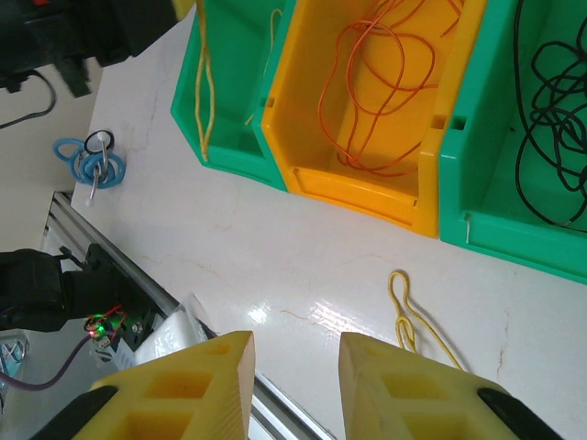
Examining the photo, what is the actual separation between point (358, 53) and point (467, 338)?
0.729 ft

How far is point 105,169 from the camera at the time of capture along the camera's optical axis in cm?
50.4

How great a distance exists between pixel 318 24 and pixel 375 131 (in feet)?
0.281

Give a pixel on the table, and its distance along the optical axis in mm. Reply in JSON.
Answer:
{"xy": [276, 267], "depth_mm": 330}

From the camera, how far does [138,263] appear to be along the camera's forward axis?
0.477 meters

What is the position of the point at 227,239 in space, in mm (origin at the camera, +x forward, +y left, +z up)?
(374, 67, -20)

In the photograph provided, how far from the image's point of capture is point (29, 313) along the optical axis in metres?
0.387

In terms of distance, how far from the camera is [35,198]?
26.16 inches

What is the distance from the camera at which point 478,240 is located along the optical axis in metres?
0.194

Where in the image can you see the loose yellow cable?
(423, 322)

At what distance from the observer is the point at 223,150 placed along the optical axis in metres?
0.323

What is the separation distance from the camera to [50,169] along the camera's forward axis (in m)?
0.664

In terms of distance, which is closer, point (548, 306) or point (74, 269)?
point (548, 306)

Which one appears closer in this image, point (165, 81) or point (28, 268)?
point (28, 268)

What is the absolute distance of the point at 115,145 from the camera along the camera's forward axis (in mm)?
550

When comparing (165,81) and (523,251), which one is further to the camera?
(165,81)

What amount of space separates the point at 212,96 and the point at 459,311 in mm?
262

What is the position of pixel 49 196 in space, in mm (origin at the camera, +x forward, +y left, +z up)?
(681, 461, 45)

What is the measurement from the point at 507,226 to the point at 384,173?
10.2 centimetres
